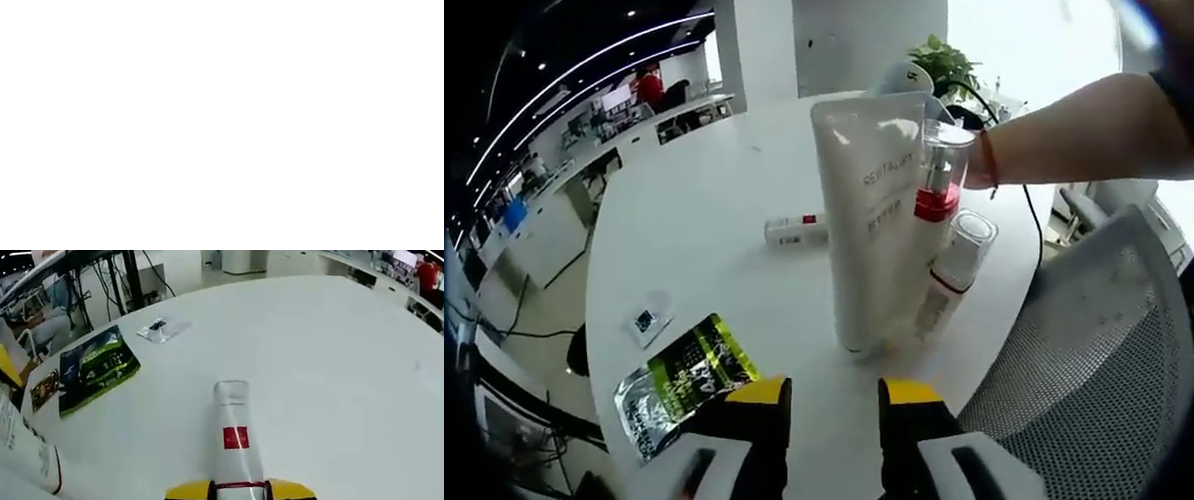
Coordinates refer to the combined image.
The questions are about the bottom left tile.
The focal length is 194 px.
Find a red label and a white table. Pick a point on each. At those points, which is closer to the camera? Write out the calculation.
Red label: pixel (237, 441), depth ≈ 11.4 cm
White table: pixel (358, 364), depth ≈ 22.1 cm
Depths: 11.4 < 22.1
Closer to the camera: red label
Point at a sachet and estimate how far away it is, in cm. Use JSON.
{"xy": [161, 327], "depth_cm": 26.2}
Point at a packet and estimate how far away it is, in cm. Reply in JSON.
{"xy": [98, 369], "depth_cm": 19.6}
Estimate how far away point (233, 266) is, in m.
2.87
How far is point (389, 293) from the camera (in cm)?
130.8
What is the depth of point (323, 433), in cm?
15.2
